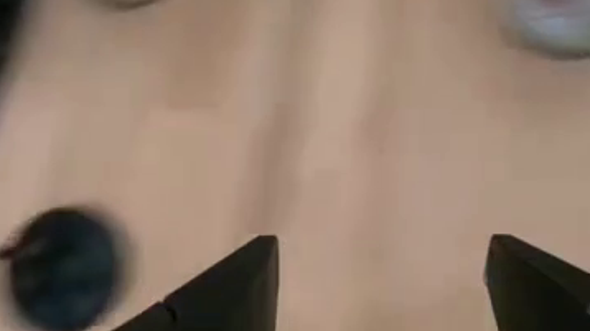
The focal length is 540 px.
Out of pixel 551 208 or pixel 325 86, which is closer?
pixel 551 208

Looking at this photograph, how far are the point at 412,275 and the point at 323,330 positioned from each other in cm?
5.2

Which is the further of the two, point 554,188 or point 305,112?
point 305,112

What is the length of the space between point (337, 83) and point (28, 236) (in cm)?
18.4

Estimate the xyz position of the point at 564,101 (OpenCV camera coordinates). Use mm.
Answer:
(144, -34, 276)

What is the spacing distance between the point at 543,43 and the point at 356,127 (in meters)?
0.111

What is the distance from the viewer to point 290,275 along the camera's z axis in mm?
272

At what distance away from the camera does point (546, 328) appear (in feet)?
0.261

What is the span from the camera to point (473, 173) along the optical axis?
272 mm

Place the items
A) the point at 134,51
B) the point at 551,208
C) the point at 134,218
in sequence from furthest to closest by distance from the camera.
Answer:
the point at 134,51 > the point at 134,218 > the point at 551,208

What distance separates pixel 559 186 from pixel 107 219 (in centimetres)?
23.9

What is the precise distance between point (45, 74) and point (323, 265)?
20.3 cm

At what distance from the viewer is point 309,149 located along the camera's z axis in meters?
0.289

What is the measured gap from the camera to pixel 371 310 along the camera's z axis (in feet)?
0.855

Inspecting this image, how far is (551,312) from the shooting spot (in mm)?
78

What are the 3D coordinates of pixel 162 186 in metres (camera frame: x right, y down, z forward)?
(-0.072, 0.012, 0.296)

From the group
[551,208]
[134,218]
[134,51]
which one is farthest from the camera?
[134,51]

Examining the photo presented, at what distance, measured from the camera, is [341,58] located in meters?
0.302

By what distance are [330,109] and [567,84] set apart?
0.129m

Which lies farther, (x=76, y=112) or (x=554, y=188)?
(x=76, y=112)

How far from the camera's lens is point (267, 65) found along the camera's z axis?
308mm

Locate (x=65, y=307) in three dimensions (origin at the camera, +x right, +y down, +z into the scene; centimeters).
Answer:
(-11.5, 7.2, 27.5)

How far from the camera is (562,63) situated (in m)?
0.282
